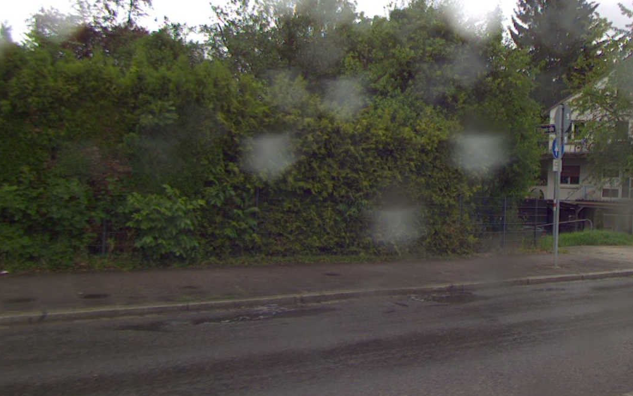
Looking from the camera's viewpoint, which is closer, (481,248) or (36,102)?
(36,102)

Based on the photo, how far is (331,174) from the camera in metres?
11.5

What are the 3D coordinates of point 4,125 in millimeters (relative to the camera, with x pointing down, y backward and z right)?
(-1017, -9096, -4473)

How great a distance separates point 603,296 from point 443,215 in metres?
4.76

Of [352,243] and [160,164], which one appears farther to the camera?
[352,243]

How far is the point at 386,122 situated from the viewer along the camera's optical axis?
12.1 meters

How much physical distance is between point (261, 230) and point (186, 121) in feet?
7.65

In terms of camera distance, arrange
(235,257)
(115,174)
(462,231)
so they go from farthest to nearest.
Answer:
(462,231) → (235,257) → (115,174)

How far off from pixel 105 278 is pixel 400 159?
617 cm

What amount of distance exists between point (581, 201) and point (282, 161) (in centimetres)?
2977

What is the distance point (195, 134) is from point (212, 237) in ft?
5.79

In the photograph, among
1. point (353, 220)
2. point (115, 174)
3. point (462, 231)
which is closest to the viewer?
point (115, 174)

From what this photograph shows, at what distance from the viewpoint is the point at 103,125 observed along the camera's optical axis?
9.66 metres

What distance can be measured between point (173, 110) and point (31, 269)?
3105 millimetres

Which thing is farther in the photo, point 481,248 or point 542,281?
point 481,248

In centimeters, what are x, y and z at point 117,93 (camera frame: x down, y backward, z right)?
(-159, -971, -310)

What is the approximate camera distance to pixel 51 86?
9.24m

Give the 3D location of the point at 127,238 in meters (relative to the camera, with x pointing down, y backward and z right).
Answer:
(0.63, -10.13, -3.06)

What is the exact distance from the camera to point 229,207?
35.3 feet

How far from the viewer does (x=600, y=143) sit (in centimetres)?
3040

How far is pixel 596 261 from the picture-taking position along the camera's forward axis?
39.3 ft

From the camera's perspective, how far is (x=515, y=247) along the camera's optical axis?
1407cm

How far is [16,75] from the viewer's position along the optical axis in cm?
901
